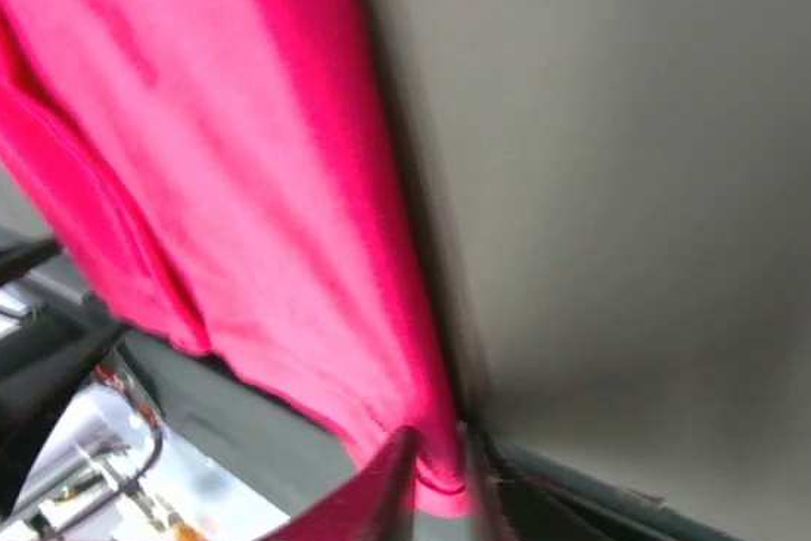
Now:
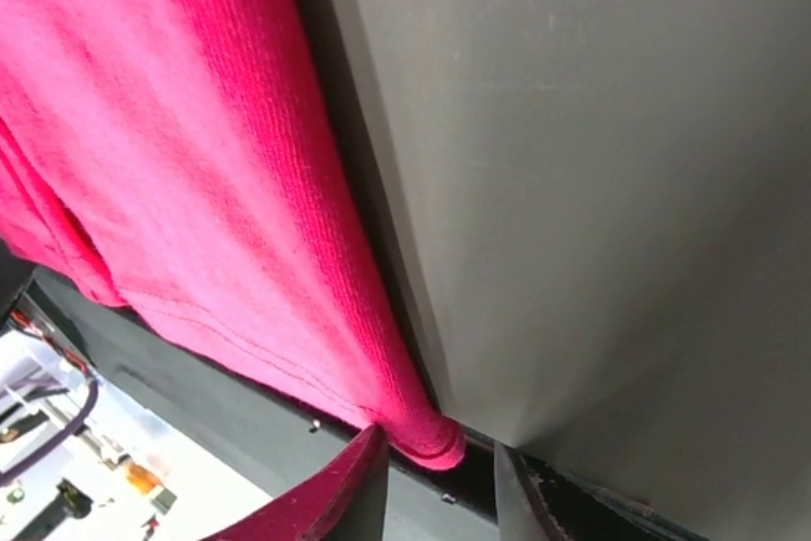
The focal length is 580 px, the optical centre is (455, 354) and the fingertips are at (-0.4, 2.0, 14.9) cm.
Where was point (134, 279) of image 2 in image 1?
[224, 322]
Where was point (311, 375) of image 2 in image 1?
[369, 402]
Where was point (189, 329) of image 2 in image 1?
[266, 366]
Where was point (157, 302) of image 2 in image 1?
[241, 342]
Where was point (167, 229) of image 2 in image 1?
[259, 278]
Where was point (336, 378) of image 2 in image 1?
[389, 403]
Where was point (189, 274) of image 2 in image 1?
[272, 317]
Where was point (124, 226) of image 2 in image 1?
[222, 277]
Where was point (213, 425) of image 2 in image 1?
[271, 467]
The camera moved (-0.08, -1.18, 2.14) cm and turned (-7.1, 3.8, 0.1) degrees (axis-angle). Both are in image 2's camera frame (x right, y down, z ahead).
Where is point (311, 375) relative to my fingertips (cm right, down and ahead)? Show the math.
In image 1: (369, 402)
Lens distortion: small
Without the rotation = (369, 402) rotated by (7.1, -3.8, -0.1) degrees = (329, 330)
Shift in y = 330 - 375 = -45 px
Pixels from centre = 330 - 354 = -24 px
Depth = (focal length · move down - pixels from centre · move ahead) / shift = (580 · (-1.18) - (-24) · 2.14) / (-45) = (-684.4 - (-51.36)) / (-45) = -633.04 / (-45) = 14.1 cm
Right of the camera = (x - centre x) · depth / focal length = (311 - 455) · 14.1 / 580 = -3.5 cm
Down from the camera = (y - centre y) · depth / focal length = (375 - 354) · 14.1 / 580 = 0.5 cm
From the fingertips = (right, down, depth) - fingertips = (-3.5, 0.5, 14.1) - (-0.4, 2.0, 14.9) = (-3.1, -1.5, -0.8) cm
Between the fingers? maybe
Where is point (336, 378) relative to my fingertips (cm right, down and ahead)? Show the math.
In image 1: (389, 403)
Lens distortion: small
Without the rotation = (389, 403) rotated by (7.1, -3.8, -0.1) degrees = (350, 331)
Shift in y = 331 - 378 = -47 px
Pixels from centre = 331 - 354 = -23 px
Depth = (focal length · move down - pixels from centre · move ahead) / shift = (580 · (-1.18) - (-23) · 2.14) / (-47) = (-684.4 - (-49.22)) / (-47) = -635.18 / (-47) = 13.5 cm
Right of the camera = (x - centre x) · depth / focal length = (336 - 455) · 13.5 / 580 = -2.8 cm
Down from the camera = (y - centre y) · depth / focal length = (378 - 354) · 13.5 / 580 = 0.6 cm
From the fingertips = (right, down, depth) - fingertips = (-2.8, 0.6, 13.5) - (-0.4, 2.0, 14.9) = (-2.4, -1.4, -1.4) cm
Between the fingers? no
